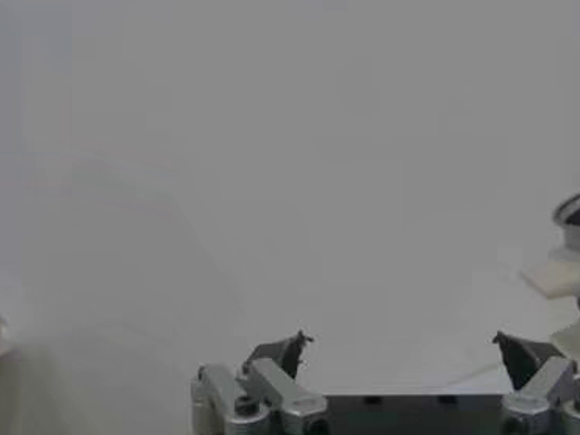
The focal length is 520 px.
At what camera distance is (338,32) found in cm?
61.6

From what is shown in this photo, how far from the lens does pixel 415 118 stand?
0.620m

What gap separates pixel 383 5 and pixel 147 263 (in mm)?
421

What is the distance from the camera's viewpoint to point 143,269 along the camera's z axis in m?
0.656

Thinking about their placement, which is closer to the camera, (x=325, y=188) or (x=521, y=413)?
(x=521, y=413)

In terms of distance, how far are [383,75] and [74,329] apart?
485mm

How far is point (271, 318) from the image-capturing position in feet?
2.150

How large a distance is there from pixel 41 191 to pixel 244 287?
259 millimetres

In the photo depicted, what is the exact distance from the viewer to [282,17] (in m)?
0.617

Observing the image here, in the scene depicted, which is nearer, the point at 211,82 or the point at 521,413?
the point at 521,413

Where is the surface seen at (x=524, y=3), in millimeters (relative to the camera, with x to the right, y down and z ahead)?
(289, -265, 601)

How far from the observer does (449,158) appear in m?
0.623

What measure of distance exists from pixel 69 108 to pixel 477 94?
0.484 m

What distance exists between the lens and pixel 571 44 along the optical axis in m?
0.601

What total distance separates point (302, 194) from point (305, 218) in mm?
29

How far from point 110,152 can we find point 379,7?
0.361 meters

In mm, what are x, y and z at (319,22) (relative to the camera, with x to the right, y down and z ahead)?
(37, -231, 615)

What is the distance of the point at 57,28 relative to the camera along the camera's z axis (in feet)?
2.069

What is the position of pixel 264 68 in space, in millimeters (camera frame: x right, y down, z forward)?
(-27, -176, 624)

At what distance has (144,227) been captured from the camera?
650mm
